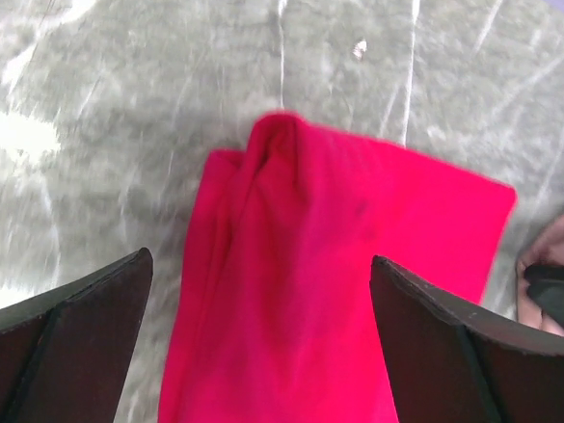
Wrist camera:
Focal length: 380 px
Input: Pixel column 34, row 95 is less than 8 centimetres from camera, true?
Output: Nope.
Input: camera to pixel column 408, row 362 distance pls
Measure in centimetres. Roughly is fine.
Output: About 11 centimetres.
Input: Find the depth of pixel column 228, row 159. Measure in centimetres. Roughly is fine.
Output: About 21 centimetres.
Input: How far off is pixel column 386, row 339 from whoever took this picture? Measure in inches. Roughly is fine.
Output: About 5 inches.
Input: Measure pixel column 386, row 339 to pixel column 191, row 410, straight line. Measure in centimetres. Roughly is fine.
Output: About 13 centimetres.
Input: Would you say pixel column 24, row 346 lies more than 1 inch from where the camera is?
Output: Yep.
